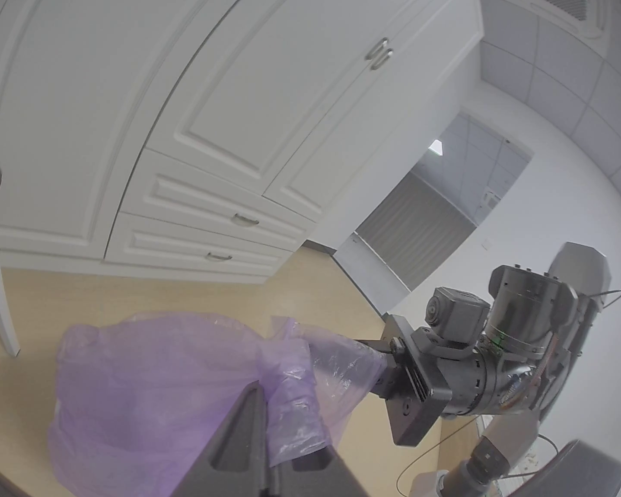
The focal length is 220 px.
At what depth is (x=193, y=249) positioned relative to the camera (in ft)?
2.29

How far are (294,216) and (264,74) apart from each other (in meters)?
0.54

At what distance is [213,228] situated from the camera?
692 millimetres

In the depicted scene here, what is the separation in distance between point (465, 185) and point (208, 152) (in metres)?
5.65

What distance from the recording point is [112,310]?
1.545ft

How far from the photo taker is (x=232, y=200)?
0.67 meters

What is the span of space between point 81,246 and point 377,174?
230.8cm

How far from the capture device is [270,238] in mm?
921

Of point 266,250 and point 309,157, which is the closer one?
point 309,157

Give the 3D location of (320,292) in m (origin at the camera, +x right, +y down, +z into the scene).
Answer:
(0.076, 0.333, 1.688)

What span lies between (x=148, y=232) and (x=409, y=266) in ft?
18.93

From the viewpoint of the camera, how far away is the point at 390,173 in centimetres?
234.8

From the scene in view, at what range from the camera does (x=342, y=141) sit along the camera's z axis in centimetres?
77.6

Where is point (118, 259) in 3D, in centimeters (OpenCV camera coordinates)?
(-57.0, 2.3, 51.7)

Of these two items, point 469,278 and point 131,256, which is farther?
point 469,278

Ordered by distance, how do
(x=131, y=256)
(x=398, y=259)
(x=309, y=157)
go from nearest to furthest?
(x=131, y=256), (x=309, y=157), (x=398, y=259)

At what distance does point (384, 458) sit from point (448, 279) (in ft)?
5.86

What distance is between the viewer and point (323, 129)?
0.69 metres

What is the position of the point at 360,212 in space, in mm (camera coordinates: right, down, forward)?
(559, -405, 2529)

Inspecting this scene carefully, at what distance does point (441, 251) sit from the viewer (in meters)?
5.50

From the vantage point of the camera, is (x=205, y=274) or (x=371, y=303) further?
(x=371, y=303)

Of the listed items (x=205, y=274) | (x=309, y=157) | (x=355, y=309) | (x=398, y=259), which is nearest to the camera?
(x=309, y=157)

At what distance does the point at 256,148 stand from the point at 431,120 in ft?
7.59
